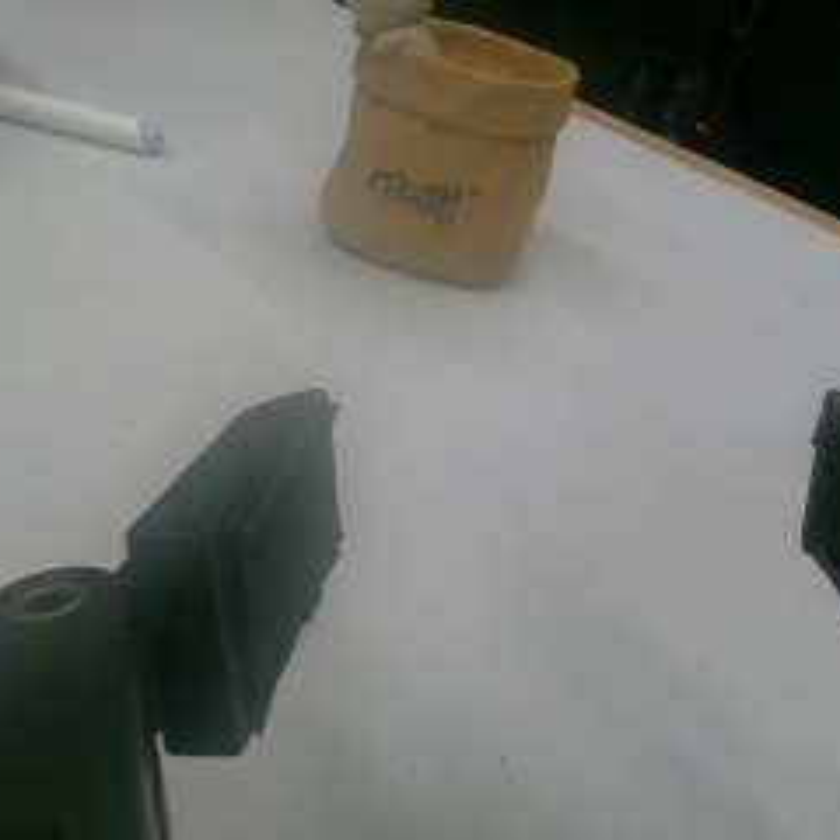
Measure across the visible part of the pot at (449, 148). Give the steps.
Physical size ≈ 7.1 cm
Edges: (351, 114), (547, 179)
Apparent size = √((547 - 351)² + (179 - 114)²) = 206 px
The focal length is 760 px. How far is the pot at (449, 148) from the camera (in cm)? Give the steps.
Distance = focal length · physical size / apparent size = 760 · 7.1 / 206 = 26.2 cm
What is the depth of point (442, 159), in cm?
25.8
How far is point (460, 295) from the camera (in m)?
0.28
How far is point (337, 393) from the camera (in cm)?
22.2
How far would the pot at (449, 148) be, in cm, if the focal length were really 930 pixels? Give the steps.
Distance = focal length · physical size / apparent size = 930 · 7.1 / 206 = 32.1 cm
